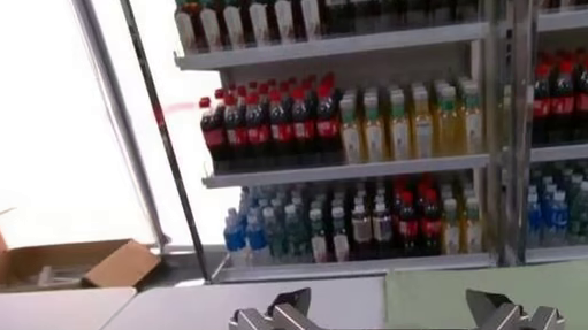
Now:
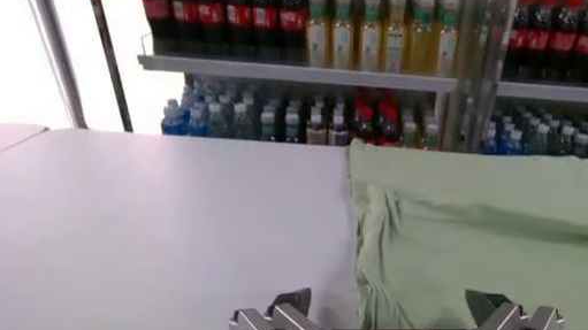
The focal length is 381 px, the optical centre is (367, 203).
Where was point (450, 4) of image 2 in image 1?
[469, 89]
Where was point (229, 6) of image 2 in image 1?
[273, 126]
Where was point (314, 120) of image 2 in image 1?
[358, 210]
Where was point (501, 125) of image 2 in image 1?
[542, 187]
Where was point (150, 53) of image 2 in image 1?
[211, 175]
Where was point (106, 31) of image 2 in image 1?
[175, 166]
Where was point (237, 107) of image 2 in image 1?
[287, 209]
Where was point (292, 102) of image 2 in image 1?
[337, 195]
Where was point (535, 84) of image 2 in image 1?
[569, 146]
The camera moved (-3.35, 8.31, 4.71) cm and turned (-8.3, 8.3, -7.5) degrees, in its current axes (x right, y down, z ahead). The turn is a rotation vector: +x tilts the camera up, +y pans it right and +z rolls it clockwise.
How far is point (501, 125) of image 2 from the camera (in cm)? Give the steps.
Same point in image 1: (542, 187)
Lens distortion: small
Corrected for the turn = (542, 187) rotated by (8.3, -8.3, 7.5) degrees = (485, 152)
Disparity in y = 152 - 125 = 27 px
Pixels from centre = 152 - 203 = -51 px
Depth = (focal length * move down - pixels from centre * move ahead) / disparity = (381 * 8.31 - (-51) * 4.71) / 27 = (3166.11 - (-240.21)) / 27 = 3406.32 / 27 = 126.2 cm
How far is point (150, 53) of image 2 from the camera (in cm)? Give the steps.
Same point in image 1: (211, 175)
Lens distortion: small
Corrected for the turn = (211, 175) rotated by (8.3, -8.3, 7.5) degrees = (146, 88)
Disparity in y = 88 - 53 = 35 px
Pixels from centre = 88 - 203 = -115 px
Depth = (focal length * move down - pixels from centre * move ahead) / disparity = (381 * 8.31 - (-115) * 4.71) / 35 = (3166.11 - (-541.65)) / 35 = 3707.76 / 35 = 105.9 cm
